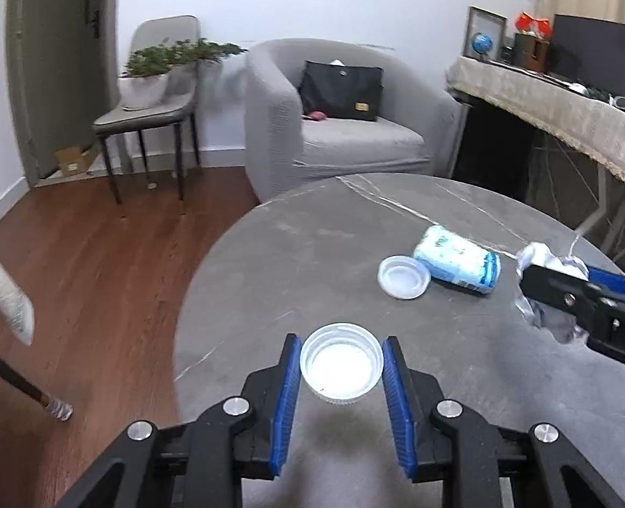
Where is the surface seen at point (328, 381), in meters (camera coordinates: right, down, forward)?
(0.005, 0.047, 0.116)

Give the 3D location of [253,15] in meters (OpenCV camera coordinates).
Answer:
(-0.300, -1.100, 1.223)

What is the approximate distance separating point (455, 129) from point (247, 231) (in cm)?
145.4

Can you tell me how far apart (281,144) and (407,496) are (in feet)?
3.059

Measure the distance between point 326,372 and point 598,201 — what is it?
1530mm

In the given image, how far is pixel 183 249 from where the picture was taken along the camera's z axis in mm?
1118

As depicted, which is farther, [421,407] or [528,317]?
[528,317]

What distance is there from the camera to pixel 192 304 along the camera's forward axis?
228 mm

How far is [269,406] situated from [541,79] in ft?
4.378

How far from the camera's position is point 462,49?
53.36 inches

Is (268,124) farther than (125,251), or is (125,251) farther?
(125,251)

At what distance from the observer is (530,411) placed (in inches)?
6.30

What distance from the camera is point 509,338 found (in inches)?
8.31

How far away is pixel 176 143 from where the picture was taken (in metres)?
1.149

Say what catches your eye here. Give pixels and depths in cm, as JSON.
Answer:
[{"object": "paper ball", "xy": [551, 321], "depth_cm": 13.4}, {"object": "small round white plastic lid", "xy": [342, 370], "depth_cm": 11.9}, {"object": "larger lid", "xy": [404, 276], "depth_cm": 25.5}, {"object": "blue-and-white tissue pack", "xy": [457, 267], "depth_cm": 24.5}]

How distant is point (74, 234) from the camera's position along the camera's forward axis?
1.169 m

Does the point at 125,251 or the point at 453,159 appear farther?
the point at 453,159

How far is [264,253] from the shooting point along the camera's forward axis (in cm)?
27.9
